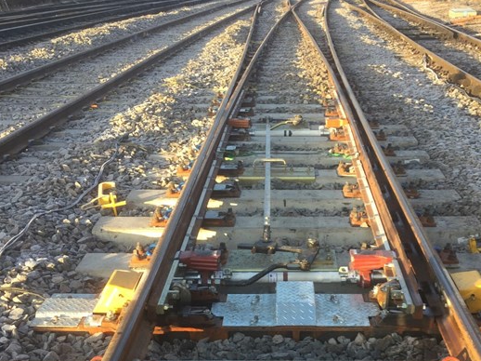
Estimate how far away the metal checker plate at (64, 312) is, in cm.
280.3
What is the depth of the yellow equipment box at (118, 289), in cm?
266.0
